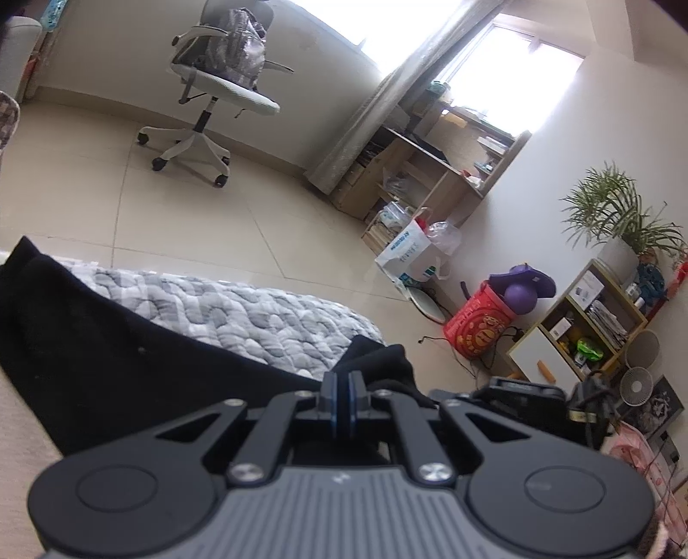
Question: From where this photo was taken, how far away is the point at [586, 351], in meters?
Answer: About 1.086 m.

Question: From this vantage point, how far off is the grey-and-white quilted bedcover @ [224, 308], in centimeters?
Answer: About 19.5 cm.

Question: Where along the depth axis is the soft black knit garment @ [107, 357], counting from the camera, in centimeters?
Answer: About 11.1 cm.

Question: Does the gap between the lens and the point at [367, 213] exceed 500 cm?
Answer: No.

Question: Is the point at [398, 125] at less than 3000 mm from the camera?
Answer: Yes.

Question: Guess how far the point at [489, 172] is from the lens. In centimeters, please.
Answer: About 169.2 cm.

